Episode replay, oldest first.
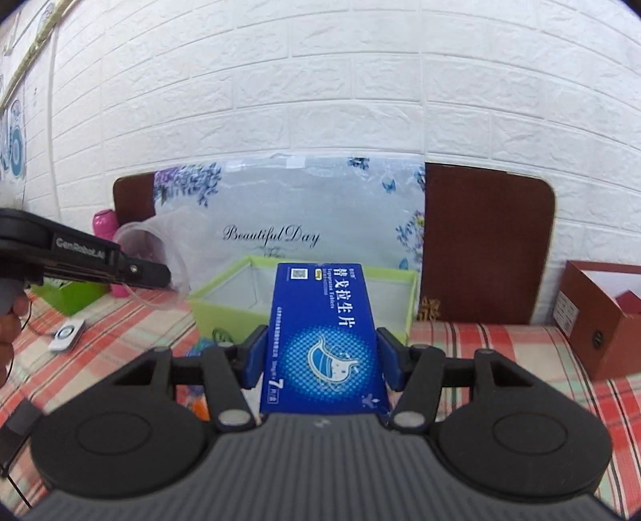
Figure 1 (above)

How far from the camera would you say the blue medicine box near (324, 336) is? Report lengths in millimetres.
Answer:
129 millimetres
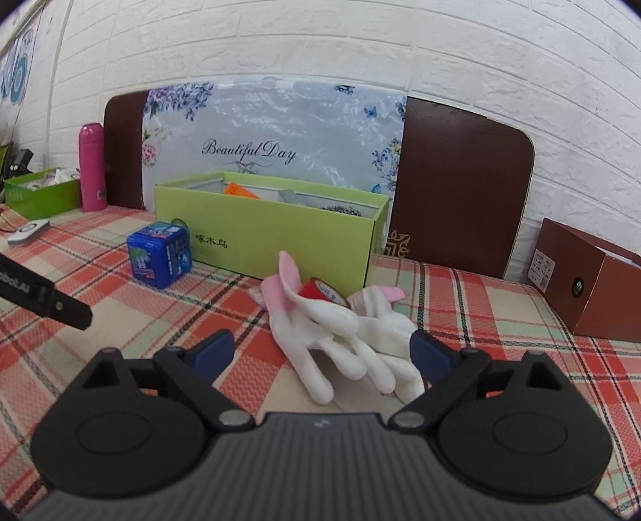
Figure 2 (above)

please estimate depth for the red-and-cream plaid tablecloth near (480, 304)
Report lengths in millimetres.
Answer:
325 millimetres
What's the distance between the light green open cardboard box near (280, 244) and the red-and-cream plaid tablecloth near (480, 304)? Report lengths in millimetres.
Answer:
248 millimetres
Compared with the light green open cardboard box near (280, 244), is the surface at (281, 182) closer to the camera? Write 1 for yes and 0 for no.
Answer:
0
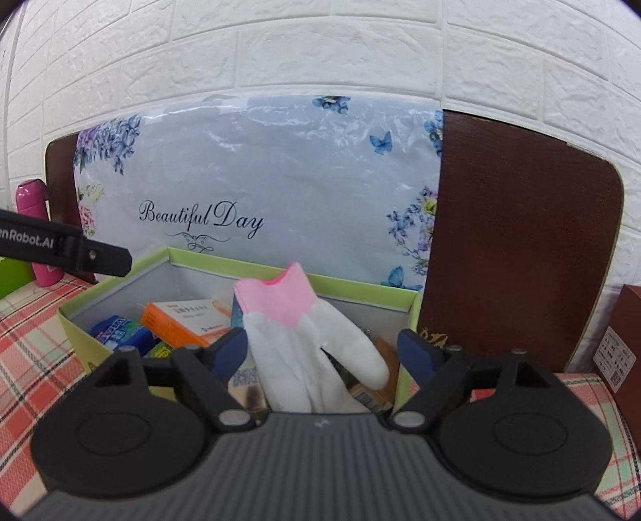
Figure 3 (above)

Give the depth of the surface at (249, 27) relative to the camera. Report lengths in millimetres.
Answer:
229 millimetres
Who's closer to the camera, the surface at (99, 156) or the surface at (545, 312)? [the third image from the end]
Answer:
The surface at (545, 312)
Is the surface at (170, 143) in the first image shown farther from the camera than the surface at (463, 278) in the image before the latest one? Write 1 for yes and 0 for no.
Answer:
1
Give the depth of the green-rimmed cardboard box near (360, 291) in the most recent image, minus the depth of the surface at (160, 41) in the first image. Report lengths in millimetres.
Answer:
-157 millimetres
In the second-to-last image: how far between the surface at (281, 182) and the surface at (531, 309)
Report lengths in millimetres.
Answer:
401 millimetres
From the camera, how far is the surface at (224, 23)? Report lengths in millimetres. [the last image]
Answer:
231 millimetres
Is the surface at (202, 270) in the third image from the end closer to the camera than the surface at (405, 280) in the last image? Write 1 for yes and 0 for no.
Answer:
0
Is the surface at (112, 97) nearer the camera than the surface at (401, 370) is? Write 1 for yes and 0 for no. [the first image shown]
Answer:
0
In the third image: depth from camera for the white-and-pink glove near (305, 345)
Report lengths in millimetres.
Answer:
202 millimetres
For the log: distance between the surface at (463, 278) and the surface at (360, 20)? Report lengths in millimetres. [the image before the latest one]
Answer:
426 millimetres
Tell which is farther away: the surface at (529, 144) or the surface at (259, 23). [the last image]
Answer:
The surface at (259, 23)
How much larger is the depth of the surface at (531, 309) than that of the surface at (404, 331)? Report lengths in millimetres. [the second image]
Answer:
115 millimetres
